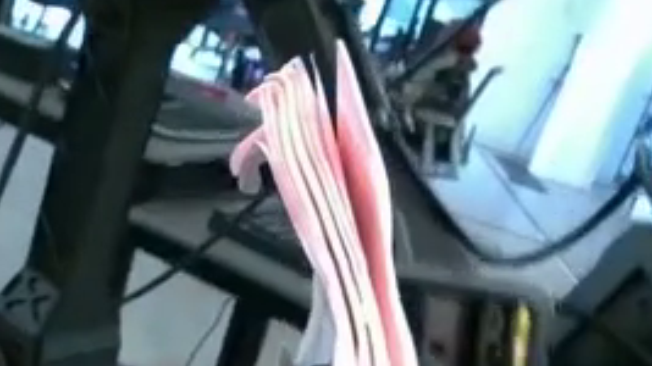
Compare the depth of point (553, 120) and point (365, 359). Which is farther? Answer in JSON.
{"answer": "point (553, 120)"}
Compare the depth of point (611, 71) and point (69, 174). Which is farther? Answer in JSON.
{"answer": "point (611, 71)"}
Compare the depth of point (326, 32) and point (521, 154). Which is farther? Answer in JSON.
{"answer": "point (521, 154)"}
